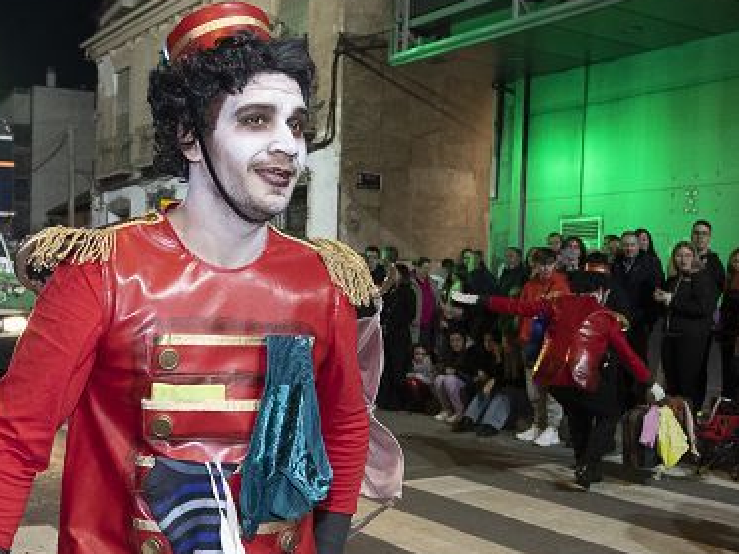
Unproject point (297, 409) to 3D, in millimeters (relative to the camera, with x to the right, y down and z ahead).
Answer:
(-147, 266, 2086)

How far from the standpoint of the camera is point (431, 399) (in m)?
14.0

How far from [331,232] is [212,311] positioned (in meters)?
17.2

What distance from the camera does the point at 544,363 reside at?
941 centimetres

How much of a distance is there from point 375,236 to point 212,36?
1781cm

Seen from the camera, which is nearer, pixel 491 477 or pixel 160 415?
pixel 160 415

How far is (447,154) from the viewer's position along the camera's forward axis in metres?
20.8

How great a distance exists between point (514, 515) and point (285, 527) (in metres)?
6.20

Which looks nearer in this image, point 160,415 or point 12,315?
point 160,415

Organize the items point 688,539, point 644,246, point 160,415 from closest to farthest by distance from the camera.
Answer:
point 160,415, point 688,539, point 644,246

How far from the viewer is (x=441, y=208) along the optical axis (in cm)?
2092

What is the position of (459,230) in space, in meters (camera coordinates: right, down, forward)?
(1.69, -0.87, 21.13)

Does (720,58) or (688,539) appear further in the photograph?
(720,58)

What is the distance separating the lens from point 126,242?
2.12 m

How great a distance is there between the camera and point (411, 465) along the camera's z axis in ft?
32.7

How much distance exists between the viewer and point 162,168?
2263 millimetres

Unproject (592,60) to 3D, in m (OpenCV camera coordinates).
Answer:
(3.37, -3.29, 17.04)

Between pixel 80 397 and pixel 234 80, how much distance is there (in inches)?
28.5

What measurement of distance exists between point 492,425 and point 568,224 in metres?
6.40

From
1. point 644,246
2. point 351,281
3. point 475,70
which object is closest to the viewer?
point 351,281

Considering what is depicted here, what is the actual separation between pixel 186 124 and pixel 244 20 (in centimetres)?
25

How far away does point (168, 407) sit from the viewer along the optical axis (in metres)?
2.05

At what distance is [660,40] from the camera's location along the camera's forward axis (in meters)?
15.6
